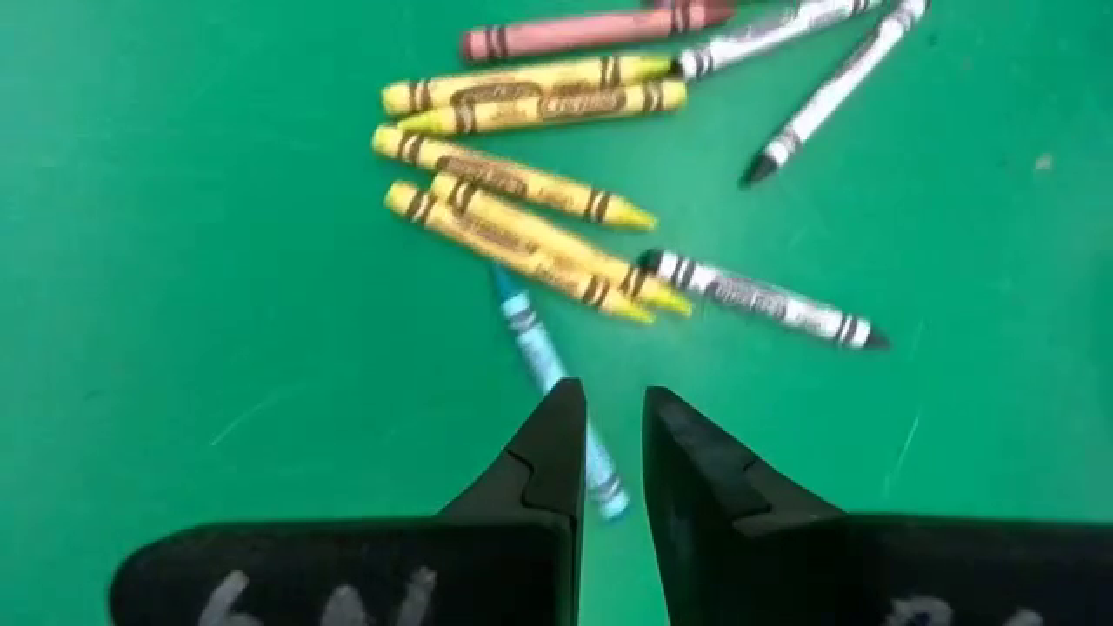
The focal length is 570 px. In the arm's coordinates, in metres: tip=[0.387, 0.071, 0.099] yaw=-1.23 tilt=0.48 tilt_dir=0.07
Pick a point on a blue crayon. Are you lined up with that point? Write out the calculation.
Blue crayon: pixel (536, 346)
Spot straight below the gripper: (566, 396)
Error right in the image ≈ -0.010 m
Error up in the image ≈ 0.015 m
Image right, in the arm's axes = (cos(yaw), sin(yaw)) = (cos(-1.23), sin(-1.23)) = (0.334, -0.942)
Image up, in the arm's axes = (-sin(yaw), cos(yaw)) = (0.942, 0.334)
Move = error right * image right + error up * image up = -0.010 * (0.334, -0.942) + 0.015 * (0.942, 0.334) = (0.011, 0.014) m
Goal = tip + move = (0.387, 0.071) + (0.011, 0.014) = (0.398, 0.085) m
Length of the move = sqrt(0.011^2 + 0.014^2) = 0.018 m
Lined up (within 0.02 m)? 0.018 < 0.02, so yes
